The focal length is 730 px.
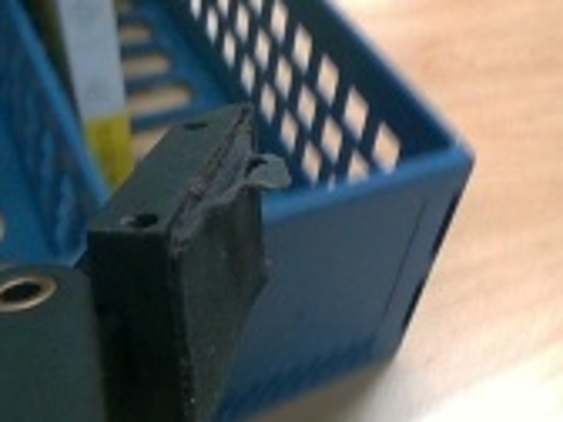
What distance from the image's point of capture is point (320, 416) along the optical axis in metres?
0.22

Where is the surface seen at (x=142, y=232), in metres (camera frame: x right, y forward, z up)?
(-0.014, 0.078, -0.002)

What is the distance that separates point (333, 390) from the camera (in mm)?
227

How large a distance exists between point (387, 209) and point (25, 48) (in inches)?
3.95

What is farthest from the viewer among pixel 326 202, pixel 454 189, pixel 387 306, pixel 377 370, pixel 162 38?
pixel 162 38

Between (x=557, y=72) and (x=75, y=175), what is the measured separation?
0.28 meters

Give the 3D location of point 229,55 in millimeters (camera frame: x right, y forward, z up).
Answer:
(-20, 299, 63)

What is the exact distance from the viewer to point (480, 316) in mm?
252

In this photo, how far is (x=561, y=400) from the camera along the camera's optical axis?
0.756 feet

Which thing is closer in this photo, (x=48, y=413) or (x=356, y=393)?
(x=48, y=413)

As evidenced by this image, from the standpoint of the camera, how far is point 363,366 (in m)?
0.23

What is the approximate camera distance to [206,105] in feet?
1.01

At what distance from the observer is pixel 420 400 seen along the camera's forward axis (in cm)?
22.7

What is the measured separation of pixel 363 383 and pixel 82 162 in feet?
0.37

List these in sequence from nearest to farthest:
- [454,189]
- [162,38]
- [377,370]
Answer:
[454,189] → [377,370] → [162,38]

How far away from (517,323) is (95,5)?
170mm

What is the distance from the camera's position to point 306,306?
18.8cm

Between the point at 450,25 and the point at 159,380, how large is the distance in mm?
342

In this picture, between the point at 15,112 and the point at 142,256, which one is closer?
the point at 142,256

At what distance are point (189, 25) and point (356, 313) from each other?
178mm

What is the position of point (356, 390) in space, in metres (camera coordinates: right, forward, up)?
(0.024, 0.228, -0.055)

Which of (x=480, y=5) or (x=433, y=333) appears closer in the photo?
(x=433, y=333)

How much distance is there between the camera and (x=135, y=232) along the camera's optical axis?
0.08 m
